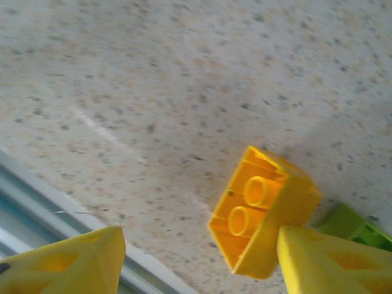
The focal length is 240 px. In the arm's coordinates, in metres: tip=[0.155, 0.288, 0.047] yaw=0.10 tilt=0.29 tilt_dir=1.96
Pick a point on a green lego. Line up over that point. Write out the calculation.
Green lego: pixel (355, 227)
Spot straight below the gripper: (205, 200)
Offset right in the image ≈ 0.068 m
Offset up in the image ≈ -0.004 m
Image right, in the arm's axes = (cos(yaw), sin(yaw)) = (cos(0.10), sin(0.10)) = (0.995, 0.100)
Image up, in the arm's axes = (-sin(yaw), cos(yaw)) = (-0.100, 0.995)
Move = offset right · image right + offset up · image up = 0.068 · (0.995, 0.100) + (-0.004) · (-0.100, 0.995) = (0.068, 0.003) m
Target = tip + move = (0.155, 0.288) + (0.068, 0.003) = (0.223, 0.291) m
Distance to move = √(0.068² + 0.003²) = 0.068 m
Lined up before moving (within 0.02 m)? 0.068 ≥ 0.02, so no
